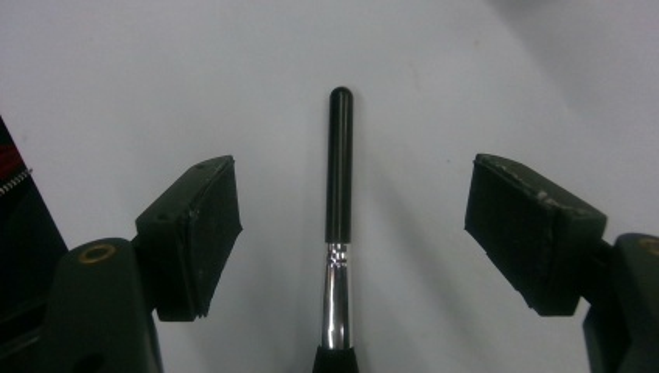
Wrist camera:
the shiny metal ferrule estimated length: 46 mm
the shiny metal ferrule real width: 12 mm
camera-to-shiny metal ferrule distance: 148 mm
